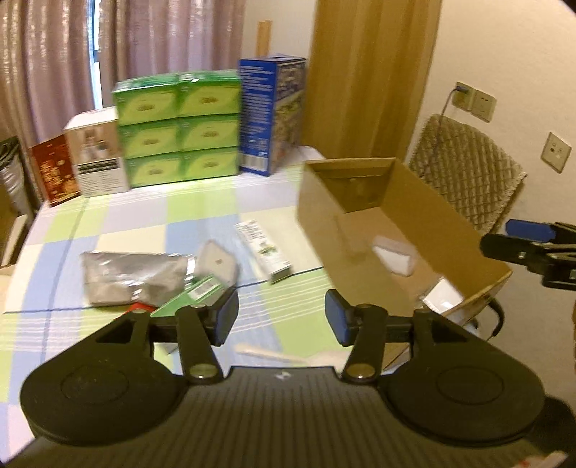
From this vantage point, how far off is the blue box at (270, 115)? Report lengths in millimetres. roughly 532 mm
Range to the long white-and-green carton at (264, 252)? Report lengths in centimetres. roughly 41.2 cm
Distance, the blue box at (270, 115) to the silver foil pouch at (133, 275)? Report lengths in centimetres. roughly 40.9 cm
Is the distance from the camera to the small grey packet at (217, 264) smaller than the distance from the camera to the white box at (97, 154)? yes
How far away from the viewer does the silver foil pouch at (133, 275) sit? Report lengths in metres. roughly 0.322 m
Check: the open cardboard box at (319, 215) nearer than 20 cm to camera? no
